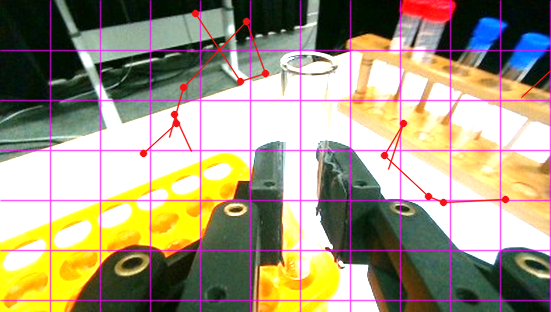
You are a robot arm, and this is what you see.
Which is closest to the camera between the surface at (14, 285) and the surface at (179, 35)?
the surface at (14, 285)
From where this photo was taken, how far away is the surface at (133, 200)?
17.5 centimetres
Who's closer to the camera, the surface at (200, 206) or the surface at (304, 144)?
the surface at (304, 144)
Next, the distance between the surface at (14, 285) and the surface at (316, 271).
14.8 centimetres
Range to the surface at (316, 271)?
14.2 centimetres
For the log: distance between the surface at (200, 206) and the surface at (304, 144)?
12.2 centimetres
